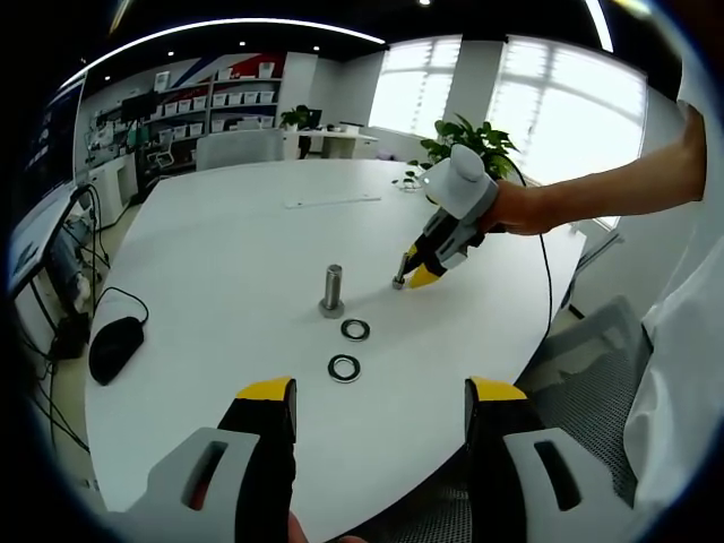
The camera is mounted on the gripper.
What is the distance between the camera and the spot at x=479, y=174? roughly 8.3 inches
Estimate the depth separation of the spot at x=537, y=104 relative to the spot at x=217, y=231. roughly 48.9 inches
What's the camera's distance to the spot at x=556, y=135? roughly 65.4 inches
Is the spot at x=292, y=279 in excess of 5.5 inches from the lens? yes
